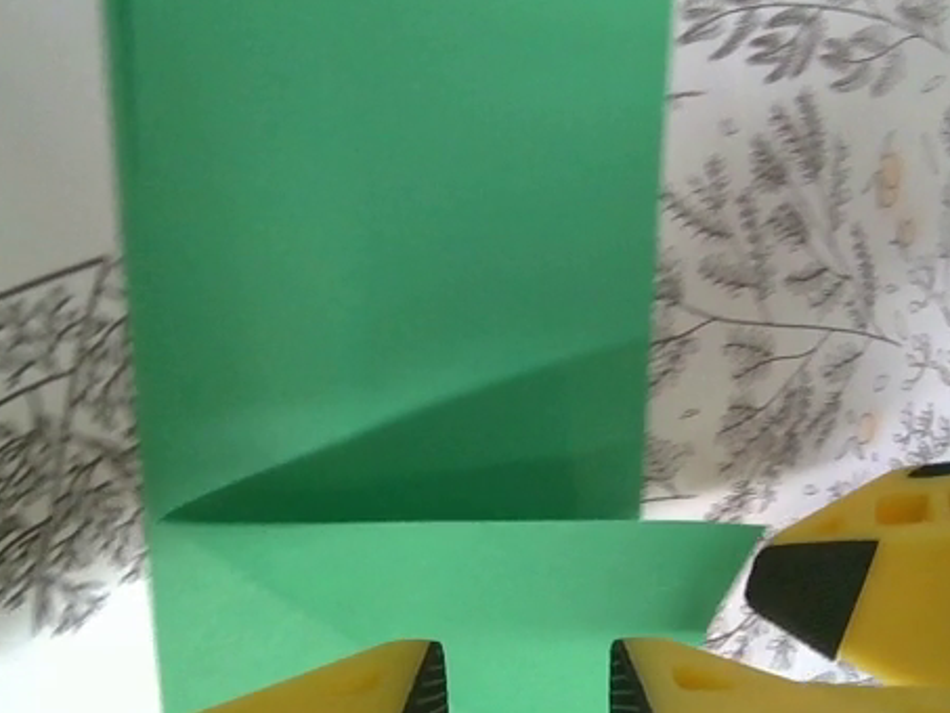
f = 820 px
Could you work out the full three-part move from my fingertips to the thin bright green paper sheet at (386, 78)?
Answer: Left: 0.8 inches; up: 2.3 inches; forward: 2.3 inches.
